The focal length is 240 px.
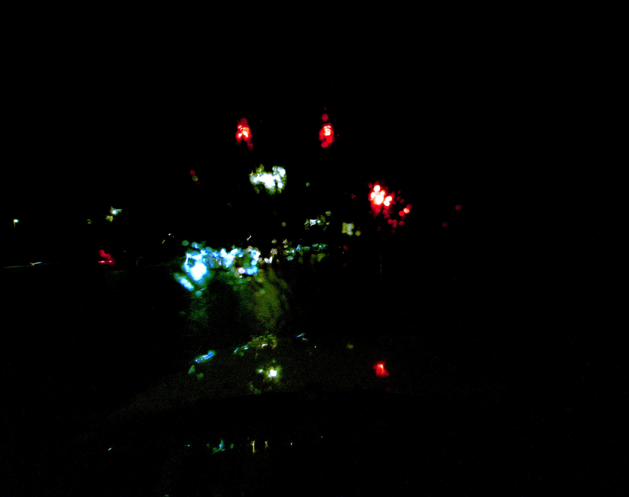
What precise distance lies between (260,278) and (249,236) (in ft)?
29.1

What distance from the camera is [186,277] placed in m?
12.6

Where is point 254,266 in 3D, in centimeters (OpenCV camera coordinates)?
(-548, 158, 1994)

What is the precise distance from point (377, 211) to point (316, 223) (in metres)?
42.8

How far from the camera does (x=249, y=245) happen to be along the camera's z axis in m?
19.7

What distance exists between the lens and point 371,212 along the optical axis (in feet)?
32.1

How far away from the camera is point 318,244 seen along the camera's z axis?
232ft

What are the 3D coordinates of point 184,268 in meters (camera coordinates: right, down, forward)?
(-14.07, 2.23, 24.67)

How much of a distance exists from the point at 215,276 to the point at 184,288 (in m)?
10.1

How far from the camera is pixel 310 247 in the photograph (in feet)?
232

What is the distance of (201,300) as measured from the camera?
7.01 metres

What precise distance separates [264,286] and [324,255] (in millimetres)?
61592

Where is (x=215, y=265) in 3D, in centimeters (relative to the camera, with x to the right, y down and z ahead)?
(-835, 146, 1895)

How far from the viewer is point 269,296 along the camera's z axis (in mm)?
7470

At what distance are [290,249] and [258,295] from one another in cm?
4998

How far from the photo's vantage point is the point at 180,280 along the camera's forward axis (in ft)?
37.8

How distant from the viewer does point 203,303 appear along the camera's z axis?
661cm
